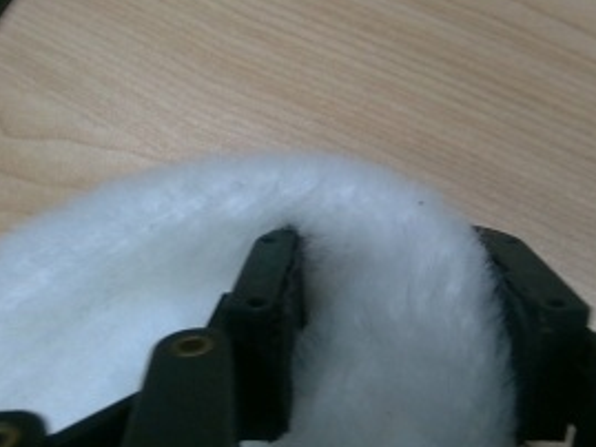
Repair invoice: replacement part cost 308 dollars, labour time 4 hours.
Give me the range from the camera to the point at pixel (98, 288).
11.4 cm
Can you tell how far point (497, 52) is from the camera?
13.1 cm
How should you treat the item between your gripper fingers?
Gently, without pulling its fibres.
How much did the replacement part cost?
The replacement part cost 308 dollars.
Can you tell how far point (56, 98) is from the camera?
15.4 cm
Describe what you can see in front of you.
A soft, fluffy white item fills much of the lower part of the view, with part of it between the black fingers of my gripper. It rests on a surface with a light wood grain. I can't tell exactly what the fluffy item is.
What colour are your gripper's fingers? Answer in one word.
Black
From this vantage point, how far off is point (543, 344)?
6.7 cm
